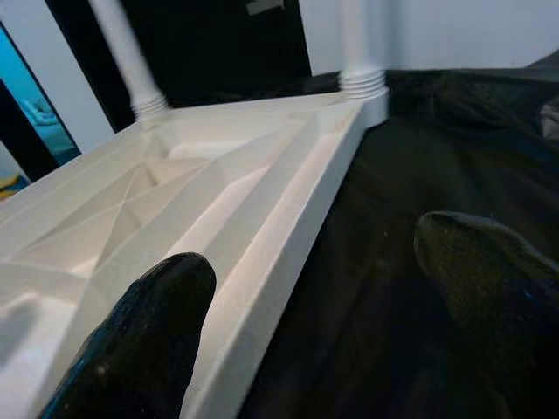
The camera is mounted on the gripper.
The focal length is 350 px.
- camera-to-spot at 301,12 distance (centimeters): 62.0
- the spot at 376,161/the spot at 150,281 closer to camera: spot at 150,281
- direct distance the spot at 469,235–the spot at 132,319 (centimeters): 7.4
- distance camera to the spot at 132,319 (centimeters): 6.7
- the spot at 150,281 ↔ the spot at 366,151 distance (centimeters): 38.8
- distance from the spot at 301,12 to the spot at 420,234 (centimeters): 62.3
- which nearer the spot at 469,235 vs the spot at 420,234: spot at 469,235
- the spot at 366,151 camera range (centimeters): 43.3
